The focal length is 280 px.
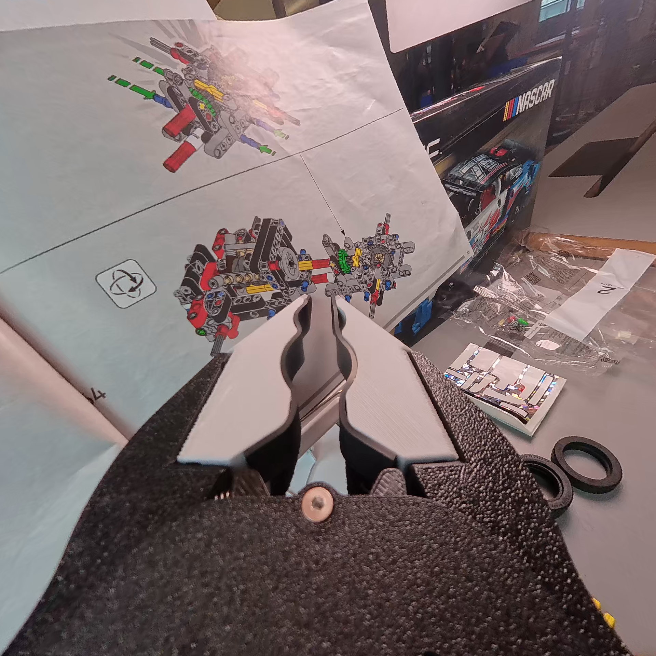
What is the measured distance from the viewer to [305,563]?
0.04m

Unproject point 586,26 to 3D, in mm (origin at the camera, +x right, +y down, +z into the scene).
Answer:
(2656, -3095, 2825)

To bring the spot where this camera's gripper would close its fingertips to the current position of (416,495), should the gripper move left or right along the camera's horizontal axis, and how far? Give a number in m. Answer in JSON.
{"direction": "right", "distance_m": 0.019}

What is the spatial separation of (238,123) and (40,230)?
9.9cm

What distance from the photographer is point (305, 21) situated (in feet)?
0.54

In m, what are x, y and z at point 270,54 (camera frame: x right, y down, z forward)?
(-0.032, -0.153, 0.154)

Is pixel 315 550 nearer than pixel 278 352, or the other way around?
pixel 315 550

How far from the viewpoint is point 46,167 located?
0.336 feet

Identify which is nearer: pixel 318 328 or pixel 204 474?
pixel 204 474

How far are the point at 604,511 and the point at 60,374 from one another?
356mm

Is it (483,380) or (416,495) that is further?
(483,380)

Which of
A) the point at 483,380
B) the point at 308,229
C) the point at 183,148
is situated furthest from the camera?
the point at 483,380

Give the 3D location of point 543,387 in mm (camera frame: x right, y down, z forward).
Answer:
(227, 63, 290)

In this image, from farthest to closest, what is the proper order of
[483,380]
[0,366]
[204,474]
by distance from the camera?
[483,380], [0,366], [204,474]

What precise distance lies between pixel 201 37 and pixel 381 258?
0.474ft

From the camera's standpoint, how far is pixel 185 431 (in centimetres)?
6.9

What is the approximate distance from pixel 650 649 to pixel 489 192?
0.40 m

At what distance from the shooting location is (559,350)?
12.20 inches

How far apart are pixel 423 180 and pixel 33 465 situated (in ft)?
0.85

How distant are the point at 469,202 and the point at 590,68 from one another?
169.81 inches

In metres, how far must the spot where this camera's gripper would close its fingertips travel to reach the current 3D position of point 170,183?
0.09

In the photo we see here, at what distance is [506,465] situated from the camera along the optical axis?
62 mm

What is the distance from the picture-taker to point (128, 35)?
0.379 ft

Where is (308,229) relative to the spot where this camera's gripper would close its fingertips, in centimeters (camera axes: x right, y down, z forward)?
(-1.1, -4.1, 0.3)

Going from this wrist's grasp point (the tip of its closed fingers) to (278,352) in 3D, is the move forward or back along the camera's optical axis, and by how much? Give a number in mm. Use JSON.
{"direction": "back", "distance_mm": 58}

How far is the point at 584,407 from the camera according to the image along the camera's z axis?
0.893ft

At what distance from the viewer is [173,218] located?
121 millimetres
